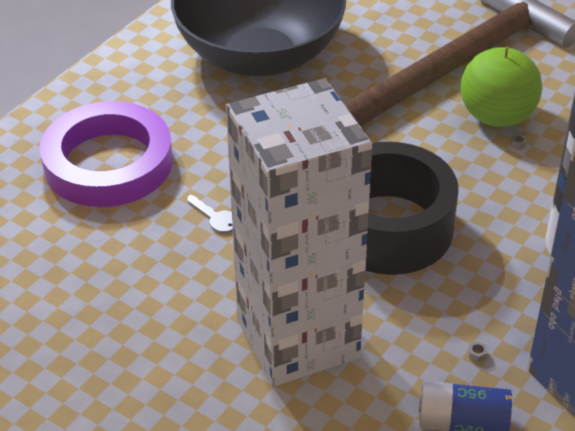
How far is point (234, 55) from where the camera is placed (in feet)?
3.54

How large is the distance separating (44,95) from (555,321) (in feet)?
1.76

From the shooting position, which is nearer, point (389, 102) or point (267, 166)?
point (267, 166)

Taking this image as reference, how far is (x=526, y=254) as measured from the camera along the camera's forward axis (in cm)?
97.3

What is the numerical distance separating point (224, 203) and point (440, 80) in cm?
25.8

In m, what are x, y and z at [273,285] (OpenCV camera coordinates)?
(-0.009, 0.047, 0.804)

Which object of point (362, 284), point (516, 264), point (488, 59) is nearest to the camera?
point (362, 284)

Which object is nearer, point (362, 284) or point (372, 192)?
point (362, 284)

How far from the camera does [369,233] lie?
0.93m

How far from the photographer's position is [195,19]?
1.17 meters

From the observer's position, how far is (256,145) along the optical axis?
2.462ft

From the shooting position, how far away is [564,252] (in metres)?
0.79

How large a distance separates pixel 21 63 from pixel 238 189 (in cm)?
196.0

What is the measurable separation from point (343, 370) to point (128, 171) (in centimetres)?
26.0

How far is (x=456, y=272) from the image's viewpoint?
959mm

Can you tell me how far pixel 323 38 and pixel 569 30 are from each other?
24.3 centimetres

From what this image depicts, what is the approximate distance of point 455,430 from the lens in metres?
0.83

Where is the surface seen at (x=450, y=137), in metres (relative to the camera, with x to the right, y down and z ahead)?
(0.145, -0.069, 1.078)

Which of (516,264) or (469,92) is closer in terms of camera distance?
(516,264)

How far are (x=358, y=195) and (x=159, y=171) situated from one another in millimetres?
291

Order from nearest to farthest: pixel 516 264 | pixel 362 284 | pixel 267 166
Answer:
pixel 267 166
pixel 362 284
pixel 516 264

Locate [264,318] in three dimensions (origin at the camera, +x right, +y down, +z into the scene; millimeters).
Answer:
(-16, 71, 842)

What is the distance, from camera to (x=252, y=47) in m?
1.17
